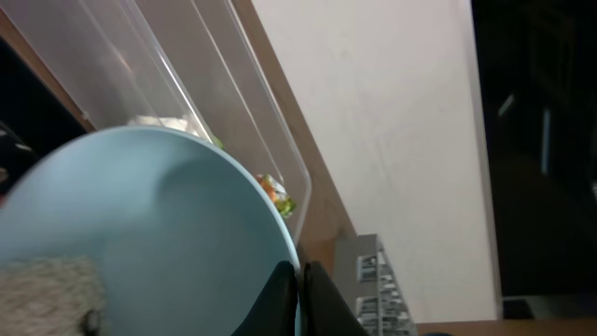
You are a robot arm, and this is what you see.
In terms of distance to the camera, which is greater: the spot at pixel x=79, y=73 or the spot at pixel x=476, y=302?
the spot at pixel x=476, y=302
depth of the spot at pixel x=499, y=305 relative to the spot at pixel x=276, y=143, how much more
about 68.7 cm
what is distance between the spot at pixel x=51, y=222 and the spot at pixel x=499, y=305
about 129.1 cm
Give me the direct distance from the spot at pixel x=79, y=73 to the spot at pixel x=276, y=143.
about 19.0 cm
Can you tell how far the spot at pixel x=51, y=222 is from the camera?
about 11.4 cm
